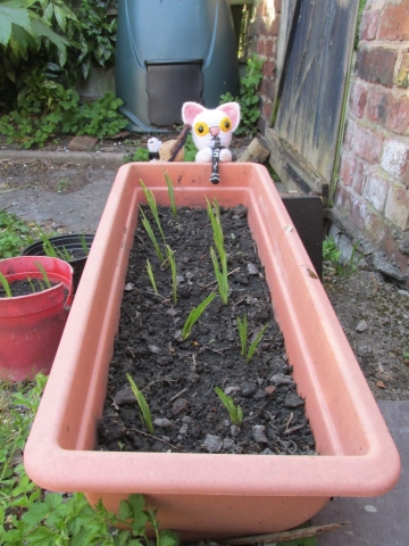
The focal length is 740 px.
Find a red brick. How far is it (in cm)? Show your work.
Location: (377, 65)
Edges: (358, 55), (392, 74)
Span in pixels = sqrt((392 - 358)**2 + (74 - 55)**2) = 39 px
True span ~ 13.0 cm
Distance from the camera = focal length * true span / span in pixels = 740 * 13.0 / 39 = 246.7 cm
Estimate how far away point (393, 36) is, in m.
2.316
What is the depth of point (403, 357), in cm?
202.6
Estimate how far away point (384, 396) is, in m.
1.903
